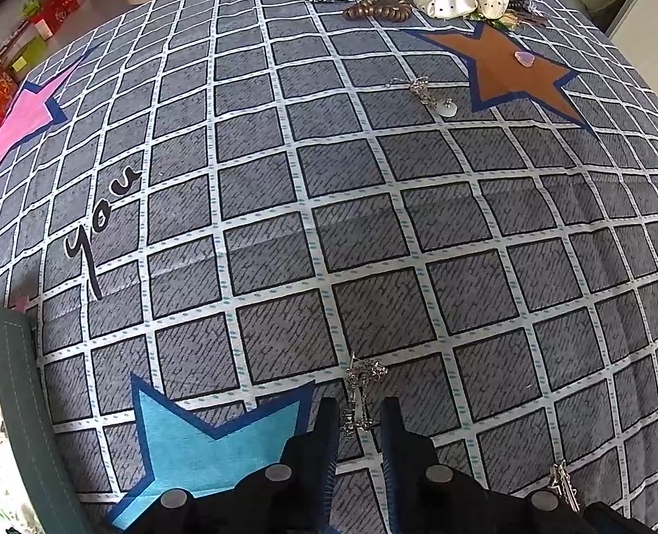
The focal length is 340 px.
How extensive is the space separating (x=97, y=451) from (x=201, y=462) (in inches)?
2.50

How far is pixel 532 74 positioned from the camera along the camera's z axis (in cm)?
20.4

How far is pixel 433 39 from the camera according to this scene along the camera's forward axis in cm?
21.6

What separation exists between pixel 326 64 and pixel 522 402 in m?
0.23

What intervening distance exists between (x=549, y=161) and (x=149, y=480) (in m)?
0.28

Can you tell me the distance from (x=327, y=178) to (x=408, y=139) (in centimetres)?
5.2

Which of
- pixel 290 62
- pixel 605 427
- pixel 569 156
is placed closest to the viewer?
pixel 605 427

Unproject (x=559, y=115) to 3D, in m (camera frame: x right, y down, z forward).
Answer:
(0.159, -0.117, 0.187)

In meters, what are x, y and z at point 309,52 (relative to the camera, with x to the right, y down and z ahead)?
(-0.017, -0.153, 0.208)

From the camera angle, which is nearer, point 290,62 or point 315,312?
point 315,312

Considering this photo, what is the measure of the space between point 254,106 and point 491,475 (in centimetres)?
23.4

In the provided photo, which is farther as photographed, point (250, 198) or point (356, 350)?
point (250, 198)

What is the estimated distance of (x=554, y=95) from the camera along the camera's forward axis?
0.20m

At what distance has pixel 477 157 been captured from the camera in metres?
0.17

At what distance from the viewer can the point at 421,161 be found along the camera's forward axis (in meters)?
0.17

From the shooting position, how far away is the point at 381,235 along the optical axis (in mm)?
155

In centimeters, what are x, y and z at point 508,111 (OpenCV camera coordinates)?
(11.3, -10.7, 18.5)

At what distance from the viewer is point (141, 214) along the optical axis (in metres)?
0.17

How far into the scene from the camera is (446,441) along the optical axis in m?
0.12

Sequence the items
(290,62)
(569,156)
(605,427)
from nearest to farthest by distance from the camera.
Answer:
(605,427) → (569,156) → (290,62)

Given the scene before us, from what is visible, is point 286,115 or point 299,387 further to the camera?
point 286,115

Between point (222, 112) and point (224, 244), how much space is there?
92mm

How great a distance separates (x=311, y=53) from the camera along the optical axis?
207 mm
